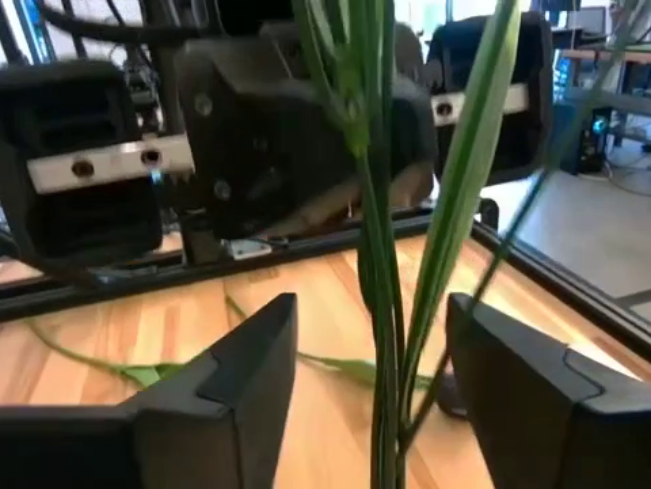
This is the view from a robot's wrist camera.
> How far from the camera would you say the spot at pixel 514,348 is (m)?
0.07m.
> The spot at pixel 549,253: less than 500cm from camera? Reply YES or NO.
YES.
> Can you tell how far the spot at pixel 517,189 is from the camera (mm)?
2878mm.
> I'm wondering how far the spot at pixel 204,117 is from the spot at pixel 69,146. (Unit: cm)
5cm.
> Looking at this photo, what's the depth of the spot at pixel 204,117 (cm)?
12cm.
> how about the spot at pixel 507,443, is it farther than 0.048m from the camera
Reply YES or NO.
YES.
